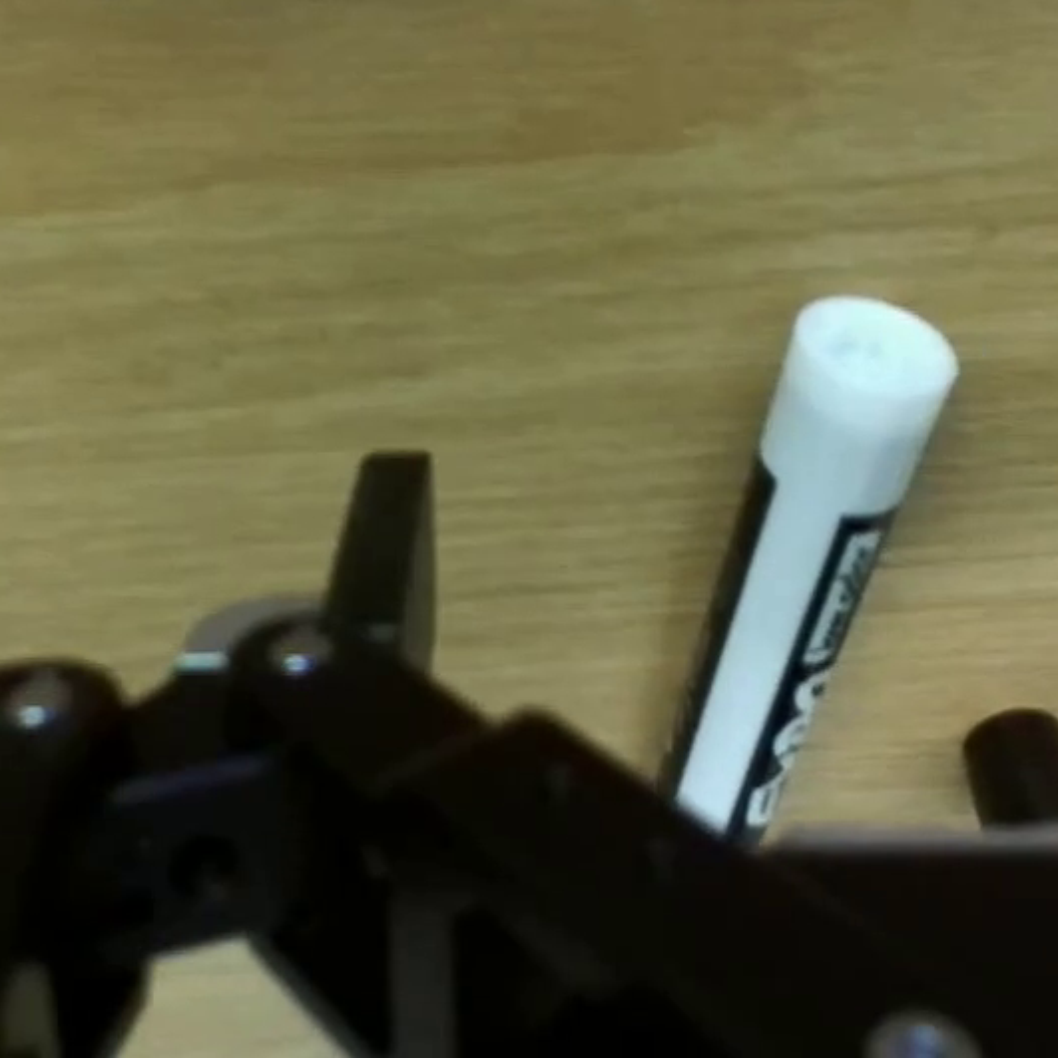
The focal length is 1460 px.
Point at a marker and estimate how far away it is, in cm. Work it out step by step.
Pixel: (867, 363)
Edges: (732, 539), (862, 593)
Span in the image = √((862 - 732)² + (593 - 539)²) = 141 px
Physical span ≈ 1.7 cm
Depth = focal length × physical span / span in the image = 1460 × 1.7 / 141 = 17.6 cm
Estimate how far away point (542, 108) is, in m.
0.155
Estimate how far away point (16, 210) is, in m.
0.158
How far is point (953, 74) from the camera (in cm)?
15.6
